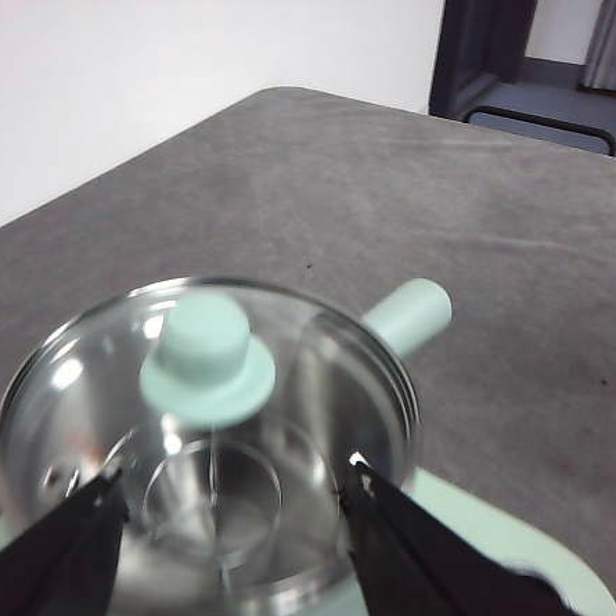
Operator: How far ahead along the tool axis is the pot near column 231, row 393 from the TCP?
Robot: 0.080 meters forward.
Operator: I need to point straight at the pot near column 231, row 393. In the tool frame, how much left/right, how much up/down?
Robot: 0.001 meters left / 0.024 meters down.
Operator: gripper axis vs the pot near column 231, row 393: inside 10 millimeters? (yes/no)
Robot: No
